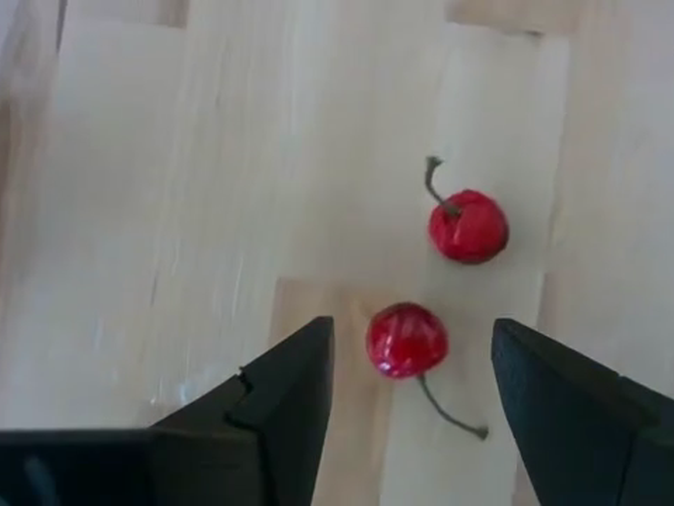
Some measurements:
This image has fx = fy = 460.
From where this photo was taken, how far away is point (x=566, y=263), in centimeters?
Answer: 17.7
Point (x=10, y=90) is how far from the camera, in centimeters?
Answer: 19.7
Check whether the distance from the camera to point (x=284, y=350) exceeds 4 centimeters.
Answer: yes
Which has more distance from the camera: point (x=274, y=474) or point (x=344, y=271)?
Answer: point (x=344, y=271)
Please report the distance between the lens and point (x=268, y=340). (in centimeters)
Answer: 18.2
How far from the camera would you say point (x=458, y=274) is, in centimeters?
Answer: 17.9
